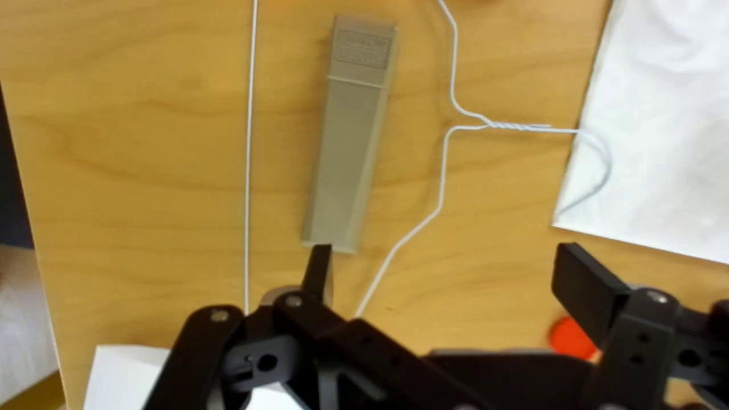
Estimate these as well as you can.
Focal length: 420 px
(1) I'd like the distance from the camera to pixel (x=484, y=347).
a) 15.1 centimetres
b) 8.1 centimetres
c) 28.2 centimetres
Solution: c
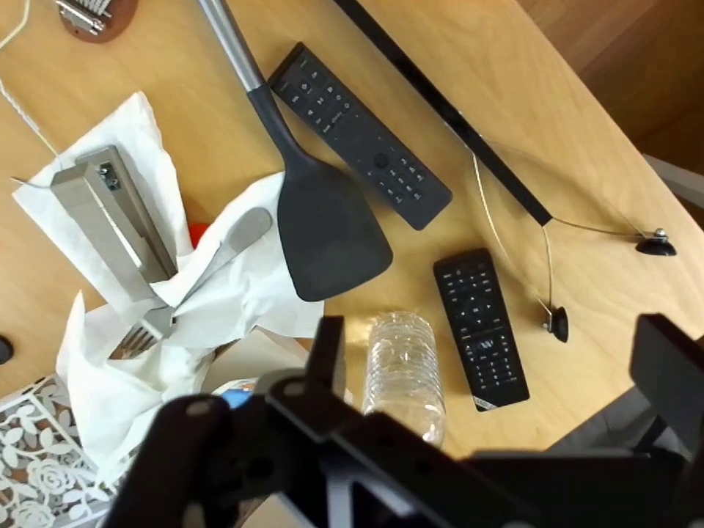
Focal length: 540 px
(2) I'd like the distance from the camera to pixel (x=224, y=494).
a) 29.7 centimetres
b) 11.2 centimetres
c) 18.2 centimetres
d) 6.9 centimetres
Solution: b
